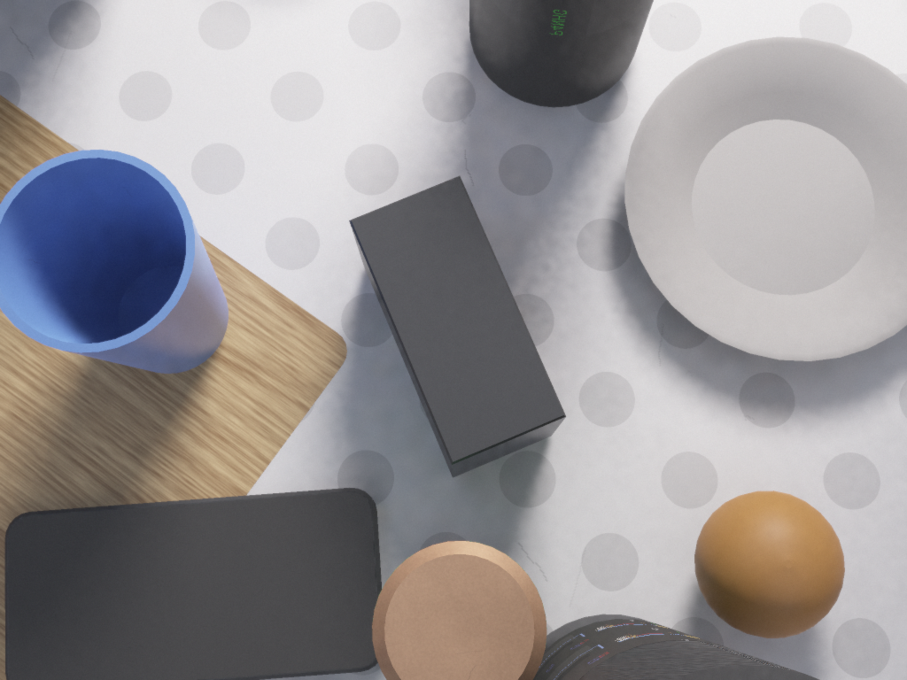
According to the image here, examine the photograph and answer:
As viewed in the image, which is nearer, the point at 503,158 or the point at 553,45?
the point at 553,45

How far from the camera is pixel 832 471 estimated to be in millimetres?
489

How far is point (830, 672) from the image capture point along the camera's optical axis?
18.68 inches

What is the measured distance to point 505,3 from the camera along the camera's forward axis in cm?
43.8

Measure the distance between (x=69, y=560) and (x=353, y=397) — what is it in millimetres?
134

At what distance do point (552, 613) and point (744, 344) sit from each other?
0.136 meters

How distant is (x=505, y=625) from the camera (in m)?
0.348

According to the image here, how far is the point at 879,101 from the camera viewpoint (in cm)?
50.3

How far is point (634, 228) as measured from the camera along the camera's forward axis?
488 mm

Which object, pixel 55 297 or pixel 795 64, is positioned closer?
pixel 55 297

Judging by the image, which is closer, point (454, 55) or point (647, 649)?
point (647, 649)

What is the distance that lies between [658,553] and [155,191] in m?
0.248

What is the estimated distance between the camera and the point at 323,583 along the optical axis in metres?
0.474

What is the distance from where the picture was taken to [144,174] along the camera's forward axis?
402 millimetres

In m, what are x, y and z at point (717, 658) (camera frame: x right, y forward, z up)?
(0.061, 0.270, -0.074)

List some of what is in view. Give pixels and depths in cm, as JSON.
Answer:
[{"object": "box", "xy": [457, 326], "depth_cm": 42.9}, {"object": "can", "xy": [459, 617], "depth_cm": 34.9}]

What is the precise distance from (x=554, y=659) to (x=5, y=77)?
0.351m

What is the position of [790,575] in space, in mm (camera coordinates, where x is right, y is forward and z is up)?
(124, 426, -87)
